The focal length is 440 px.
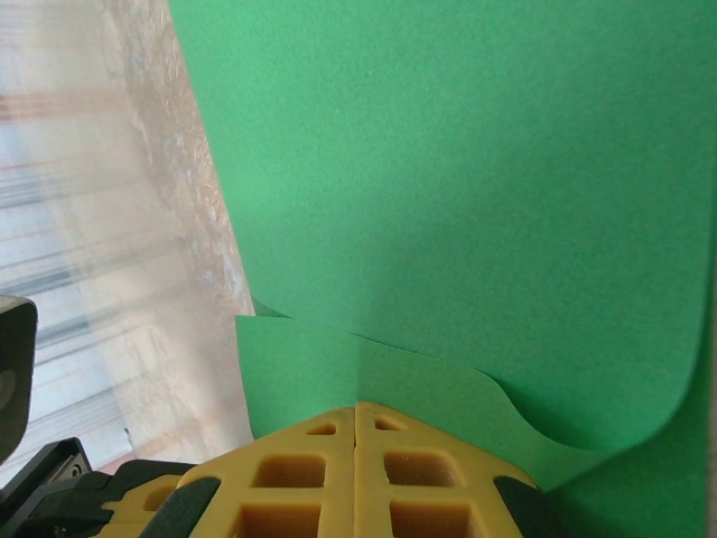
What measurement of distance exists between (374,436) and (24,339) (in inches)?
3.64

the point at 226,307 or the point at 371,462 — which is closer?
the point at 371,462

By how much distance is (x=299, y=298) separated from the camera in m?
0.097

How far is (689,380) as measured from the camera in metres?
0.044

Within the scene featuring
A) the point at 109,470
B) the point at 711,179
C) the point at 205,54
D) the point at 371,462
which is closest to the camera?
the point at 711,179

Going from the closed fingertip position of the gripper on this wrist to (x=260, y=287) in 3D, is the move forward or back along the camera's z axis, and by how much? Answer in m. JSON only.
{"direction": "forward", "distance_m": 0.018}

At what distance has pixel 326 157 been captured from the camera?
0.243ft

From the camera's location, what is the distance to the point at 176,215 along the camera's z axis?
15.1cm

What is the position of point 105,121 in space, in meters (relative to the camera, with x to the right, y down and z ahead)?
(-0.105, -0.061, 0.184)

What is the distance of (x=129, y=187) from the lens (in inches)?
7.47

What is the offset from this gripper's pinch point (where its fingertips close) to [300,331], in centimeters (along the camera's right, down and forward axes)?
(-1.3, -1.9, 0.6)

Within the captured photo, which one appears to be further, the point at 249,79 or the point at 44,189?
the point at 44,189

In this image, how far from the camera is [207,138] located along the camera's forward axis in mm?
109

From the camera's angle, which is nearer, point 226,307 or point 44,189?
point 226,307

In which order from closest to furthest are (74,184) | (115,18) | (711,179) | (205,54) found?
(711,179) < (205,54) < (115,18) < (74,184)

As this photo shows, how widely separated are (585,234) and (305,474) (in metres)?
0.057

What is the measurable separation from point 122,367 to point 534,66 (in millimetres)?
463

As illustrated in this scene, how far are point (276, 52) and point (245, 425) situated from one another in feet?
0.442

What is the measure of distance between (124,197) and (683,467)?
21.5cm

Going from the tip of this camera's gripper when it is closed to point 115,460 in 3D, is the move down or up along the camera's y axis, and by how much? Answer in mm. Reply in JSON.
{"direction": "down", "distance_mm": 259}

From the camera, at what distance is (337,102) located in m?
0.068

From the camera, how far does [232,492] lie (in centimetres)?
6.0

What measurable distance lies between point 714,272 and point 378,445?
2.07 inches

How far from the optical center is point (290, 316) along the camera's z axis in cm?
10.3

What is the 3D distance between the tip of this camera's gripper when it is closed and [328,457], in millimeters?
25

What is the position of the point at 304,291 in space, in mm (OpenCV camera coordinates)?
(-11, 5, 95)

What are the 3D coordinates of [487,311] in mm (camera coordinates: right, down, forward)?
(18, 6, 59)
